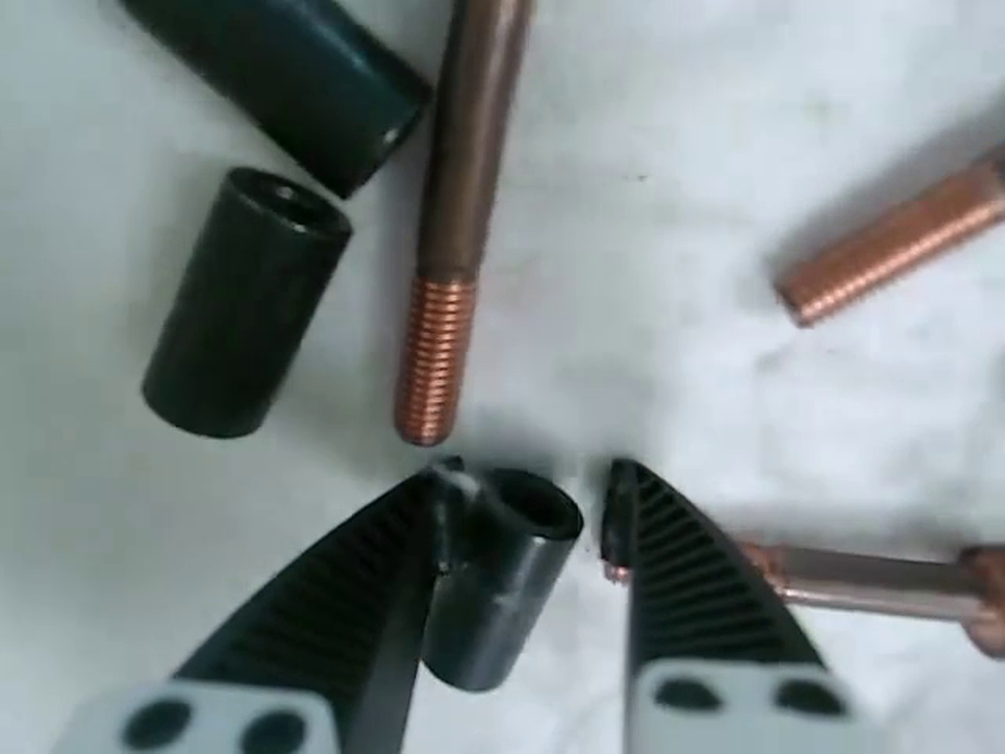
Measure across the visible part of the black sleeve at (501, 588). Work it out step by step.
Physical size ~ 4.0 cm
Opposite edges: (497, 685), (508, 469)
Size in the image = sqrt((508 - 497)**2 + (685 - 469)**2) = 216 px
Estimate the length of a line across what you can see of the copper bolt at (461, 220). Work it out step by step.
Physical size ~ 1.0 cm
Opposite edges: (421, 213), (489, 225)
Size in the image = sqrt((489 - 421)**2 + (225 - 213)**2) = 69 px
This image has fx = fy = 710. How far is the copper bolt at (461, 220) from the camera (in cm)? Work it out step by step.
Depth = focal length * physical size / size in the image = 710 * 1.0 / 69 = 10.3 cm
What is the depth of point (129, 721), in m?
0.072
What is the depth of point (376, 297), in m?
0.117
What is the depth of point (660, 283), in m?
0.113
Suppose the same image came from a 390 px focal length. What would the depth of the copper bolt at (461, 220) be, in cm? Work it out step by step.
Depth = focal length * physical size / size in the image = 390 * 1.0 / 69 = 5.7 cm
